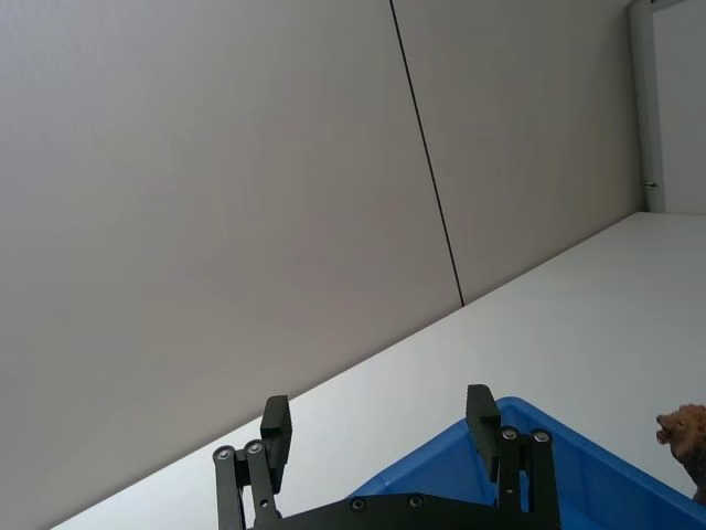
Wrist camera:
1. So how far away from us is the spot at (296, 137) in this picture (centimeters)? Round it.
That's 50 cm.
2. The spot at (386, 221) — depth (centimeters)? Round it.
The camera is 57 cm from the spot at (386, 221).
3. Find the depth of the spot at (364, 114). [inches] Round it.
I'd estimate 21 in.
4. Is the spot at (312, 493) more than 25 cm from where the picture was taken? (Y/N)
Y
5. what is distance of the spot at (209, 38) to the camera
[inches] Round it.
Estimated at 18 in.
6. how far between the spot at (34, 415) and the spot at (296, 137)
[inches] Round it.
roughly 15 in
